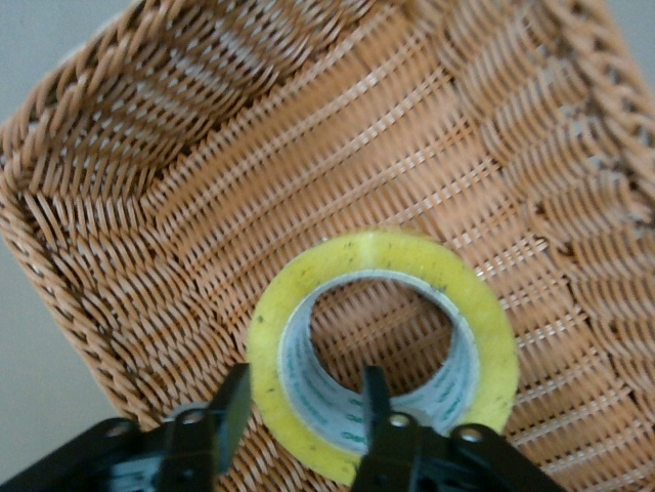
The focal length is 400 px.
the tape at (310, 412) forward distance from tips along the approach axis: 1.5 centimeters
